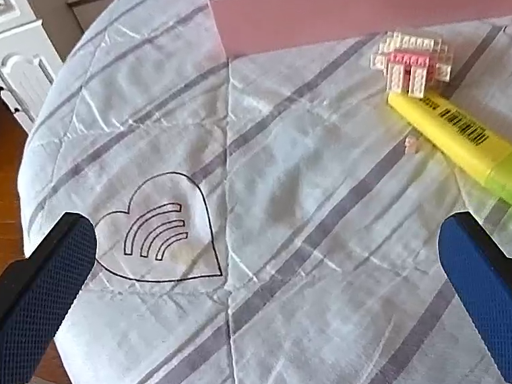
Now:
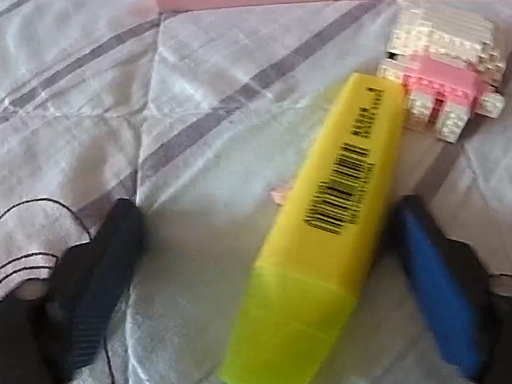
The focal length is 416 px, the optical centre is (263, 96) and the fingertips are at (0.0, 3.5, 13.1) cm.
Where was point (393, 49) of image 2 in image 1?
[379, 67]
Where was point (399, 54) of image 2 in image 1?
[383, 70]
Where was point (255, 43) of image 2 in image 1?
[293, 72]
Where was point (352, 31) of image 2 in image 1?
[355, 57]
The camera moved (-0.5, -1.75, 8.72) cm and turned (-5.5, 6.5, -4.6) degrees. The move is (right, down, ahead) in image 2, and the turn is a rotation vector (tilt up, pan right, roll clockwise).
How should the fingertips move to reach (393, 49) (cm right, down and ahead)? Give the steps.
Match in image 1: (379, 67)
Lens distortion: small
Without the rotation = (379, 67) rotated by (5.5, -6.5, 4.6) degrees = (334, 35)
Parallax in x = 334 - 393 = -59 px
Pixels from centre = 334 - 263 = 71 px
Depth = (focal length * move right - pixels from centre * move ahead) / parallax = (416 * (-0.5) - 71 * 8.72) / (-59) = (-208 - 619.12) / (-59) = -827.12 / (-59) = 14.0 cm
Right of the camera ~ 4.6 cm
Down from the camera ~ -1.6 cm
From the fingertips = (right, down, depth) - fingertips = (4.6, -1.6, 14.0) - (0.0, 3.5, 13.1) = (4.6, -5.1, 0.9) cm
Between the fingers? no
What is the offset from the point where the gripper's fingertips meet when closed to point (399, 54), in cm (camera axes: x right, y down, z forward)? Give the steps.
Match in image 1: (383, 70)
Lens distortion: small
Without the rotation = (383, 70) rotated by (5.5, -6.5, 4.6) degrees = (337, 38)
Parallax in x = 337 - 399 = -62 px
Pixels from centre = 337 - 263 = 74 px
Depth = (focal length * move right - pixels from centre * move ahead) / parallax = (416 * (-0.5) - 74 * 8.72) / (-62) = (-208 - 645.28) / (-62) = -853.28 / (-62) = 13.8 cm
Right of the camera ~ 4.7 cm
Down from the camera ~ -1.4 cm
From the fingertips = (right, down, depth) - fingertips = (4.7, -1.4, 13.8) - (0.0, 3.5, 13.1) = (4.7, -4.9, 0.7) cm
Between the fingers? no
